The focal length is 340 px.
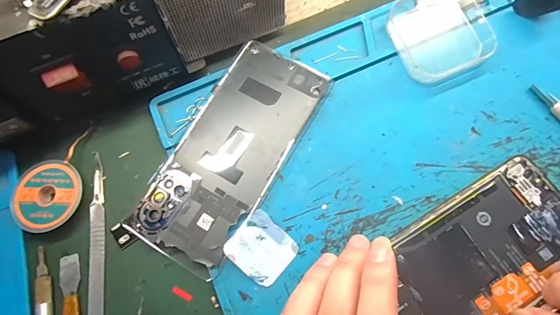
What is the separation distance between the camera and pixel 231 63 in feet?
0.813

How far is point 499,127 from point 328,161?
11.8 centimetres

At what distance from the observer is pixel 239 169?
22.1 centimetres

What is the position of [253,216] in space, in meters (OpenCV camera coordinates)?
(-0.016, 0.036, 0.208)

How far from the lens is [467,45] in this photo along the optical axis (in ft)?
0.801

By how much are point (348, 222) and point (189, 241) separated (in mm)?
98

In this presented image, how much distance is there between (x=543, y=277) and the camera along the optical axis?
0.625ft

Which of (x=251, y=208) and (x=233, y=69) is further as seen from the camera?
(x=233, y=69)

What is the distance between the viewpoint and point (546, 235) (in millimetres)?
198

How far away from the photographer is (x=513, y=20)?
253 millimetres

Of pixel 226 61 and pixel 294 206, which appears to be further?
pixel 226 61

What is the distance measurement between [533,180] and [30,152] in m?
0.329

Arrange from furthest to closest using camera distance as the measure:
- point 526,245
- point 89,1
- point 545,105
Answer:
point 545,105 → point 526,245 → point 89,1

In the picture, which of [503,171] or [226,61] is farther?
[226,61]

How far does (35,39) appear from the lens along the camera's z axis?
0.169m

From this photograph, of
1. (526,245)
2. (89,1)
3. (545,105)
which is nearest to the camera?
(89,1)

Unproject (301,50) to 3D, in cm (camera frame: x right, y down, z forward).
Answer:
(1.6, -7.9, 25.1)

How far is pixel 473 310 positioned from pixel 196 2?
236 millimetres

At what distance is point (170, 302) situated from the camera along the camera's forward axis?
0.659ft

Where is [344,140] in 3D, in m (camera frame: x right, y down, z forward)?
(0.043, -0.011, 0.229)

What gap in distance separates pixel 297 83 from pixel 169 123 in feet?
0.307

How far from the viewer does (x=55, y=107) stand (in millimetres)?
218

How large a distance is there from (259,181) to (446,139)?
0.128 m
